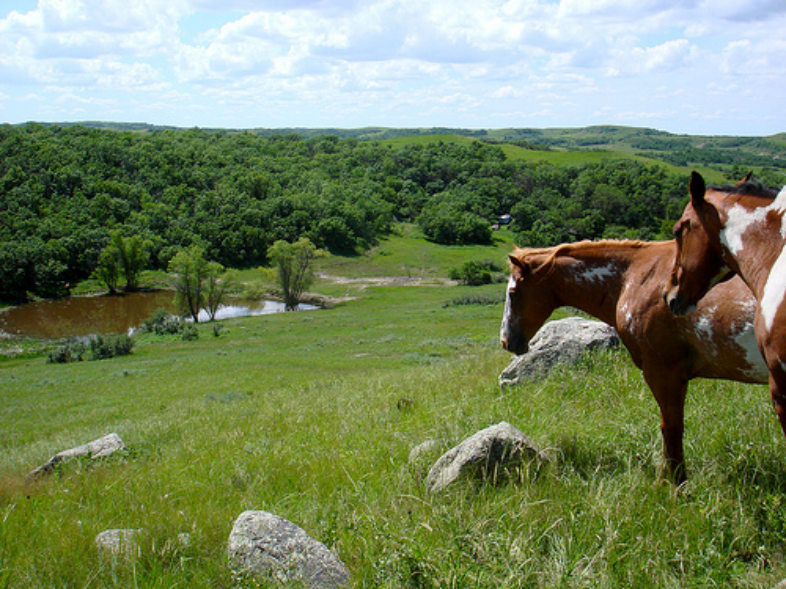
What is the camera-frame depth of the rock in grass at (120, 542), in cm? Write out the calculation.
Edge pixels: (94, 542), (138, 542)
Actual span parallel to the image plane: about 31.9 cm
Apparent span = 138 - 94 = 44 px
Focal length: about 530 px
Depth = focal length * actual span / apparent span = 530 * 31.9 / 44 = 384.2 cm
